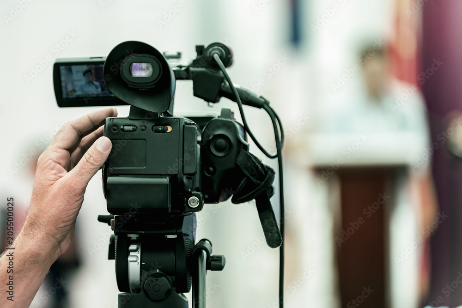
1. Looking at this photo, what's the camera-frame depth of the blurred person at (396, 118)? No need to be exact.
About 212 centimetres.
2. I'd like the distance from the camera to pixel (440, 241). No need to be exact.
About 215 centimetres.
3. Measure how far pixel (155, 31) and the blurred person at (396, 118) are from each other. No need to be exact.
About 103 centimetres.
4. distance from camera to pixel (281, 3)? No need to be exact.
About 204 centimetres.
